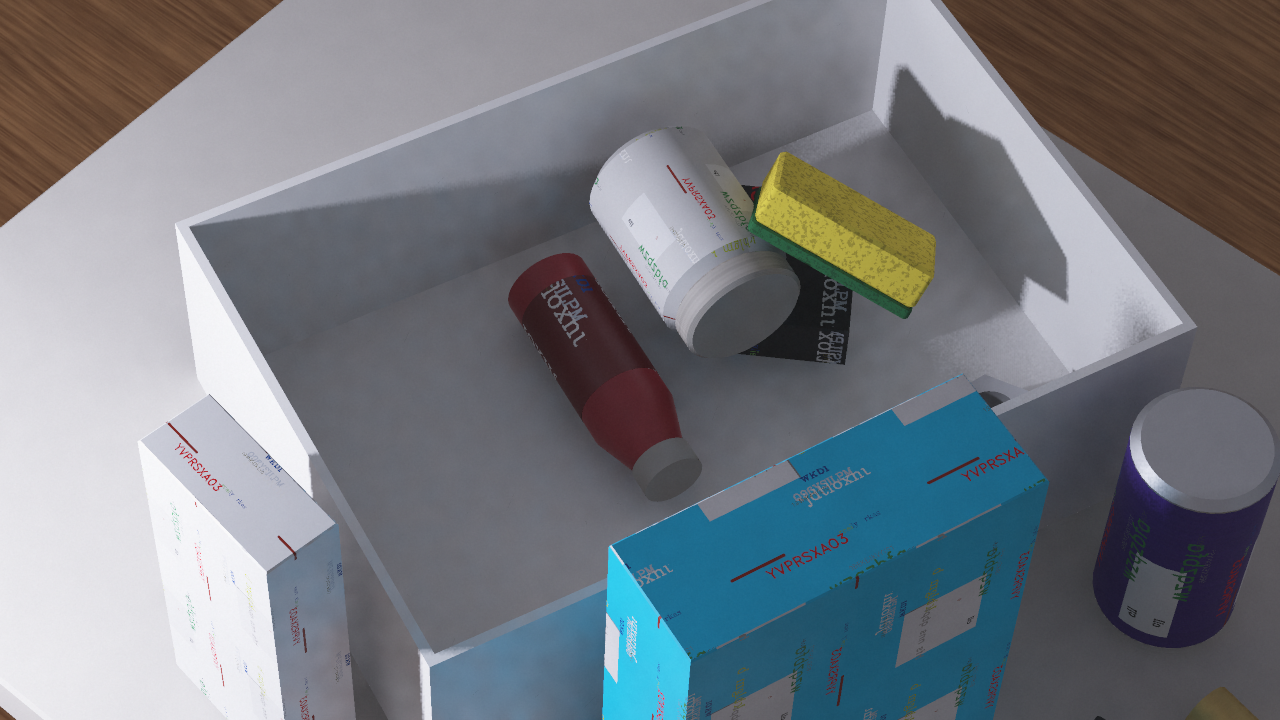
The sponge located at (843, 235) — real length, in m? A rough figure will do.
0.1
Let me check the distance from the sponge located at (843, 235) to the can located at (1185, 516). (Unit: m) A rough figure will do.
0.2
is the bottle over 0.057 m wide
No.
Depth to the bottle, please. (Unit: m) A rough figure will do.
1.5
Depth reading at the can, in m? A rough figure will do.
1.4
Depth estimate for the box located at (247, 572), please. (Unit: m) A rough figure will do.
1.3
